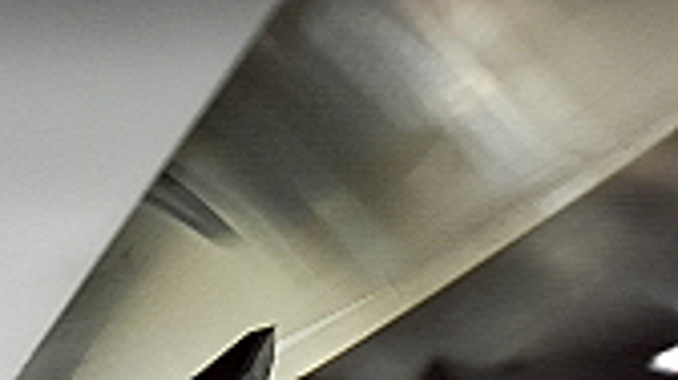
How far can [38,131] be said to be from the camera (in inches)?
5.36

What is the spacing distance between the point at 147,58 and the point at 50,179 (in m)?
0.075

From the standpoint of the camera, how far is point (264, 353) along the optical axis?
4.19 inches

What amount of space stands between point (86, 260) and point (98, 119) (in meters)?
0.102

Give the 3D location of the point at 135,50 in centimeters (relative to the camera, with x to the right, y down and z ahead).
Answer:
(-7.0, -4.8, 12.6)

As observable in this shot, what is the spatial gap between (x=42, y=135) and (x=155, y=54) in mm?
55

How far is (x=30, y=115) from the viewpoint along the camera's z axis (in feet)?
0.427

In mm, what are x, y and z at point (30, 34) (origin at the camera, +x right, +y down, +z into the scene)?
(-96, -49, 113)

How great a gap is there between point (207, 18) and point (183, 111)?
0.042 meters

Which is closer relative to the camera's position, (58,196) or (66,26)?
(66,26)

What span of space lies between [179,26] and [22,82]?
0.054m

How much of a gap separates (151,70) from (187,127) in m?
0.032

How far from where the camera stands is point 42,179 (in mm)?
155

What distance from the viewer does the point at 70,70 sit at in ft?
0.404

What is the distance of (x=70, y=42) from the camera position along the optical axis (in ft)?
0.386

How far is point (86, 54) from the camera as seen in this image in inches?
4.78

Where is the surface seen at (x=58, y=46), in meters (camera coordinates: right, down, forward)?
(-0.090, -0.046, 0.117)

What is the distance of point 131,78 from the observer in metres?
0.134

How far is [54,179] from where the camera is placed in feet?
0.517
